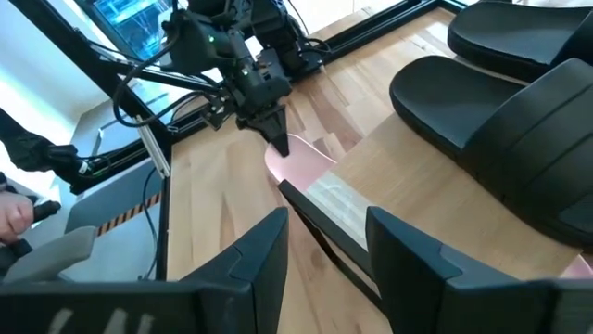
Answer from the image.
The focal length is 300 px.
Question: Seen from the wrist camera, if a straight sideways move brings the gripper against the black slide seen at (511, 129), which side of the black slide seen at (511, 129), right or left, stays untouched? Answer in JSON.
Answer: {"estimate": "right"}

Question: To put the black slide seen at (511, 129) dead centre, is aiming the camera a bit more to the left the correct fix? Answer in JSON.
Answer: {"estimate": "no"}

